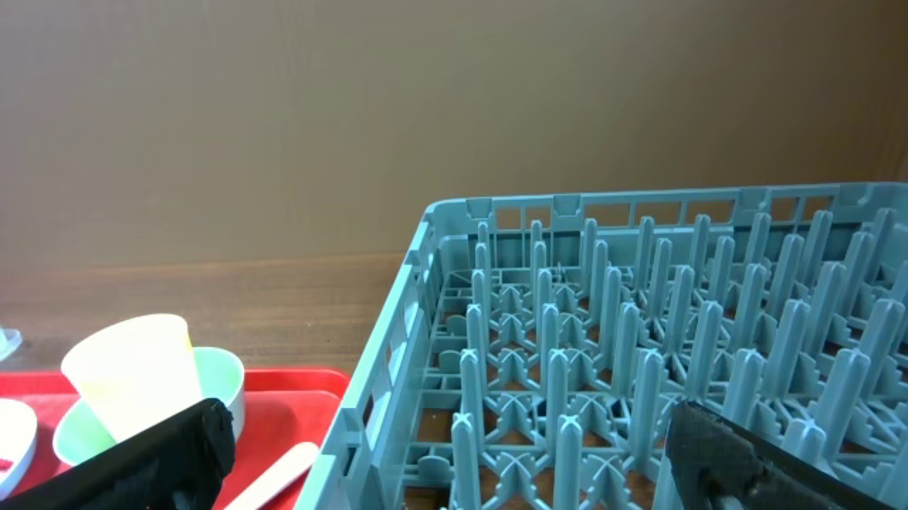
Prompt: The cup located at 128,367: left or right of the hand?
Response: Left.

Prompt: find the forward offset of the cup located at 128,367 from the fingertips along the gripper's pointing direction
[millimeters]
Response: About 166 mm.

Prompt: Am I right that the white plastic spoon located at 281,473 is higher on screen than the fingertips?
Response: No.

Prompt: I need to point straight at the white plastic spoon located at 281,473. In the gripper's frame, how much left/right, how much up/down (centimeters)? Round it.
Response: Left by 11 cm and down by 19 cm.

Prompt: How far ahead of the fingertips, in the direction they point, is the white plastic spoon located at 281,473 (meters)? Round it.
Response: About 0.14 m.

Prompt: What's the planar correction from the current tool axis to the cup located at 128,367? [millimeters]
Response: Left by 210 mm and down by 120 mm.

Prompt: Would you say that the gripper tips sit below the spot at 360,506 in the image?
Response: No.

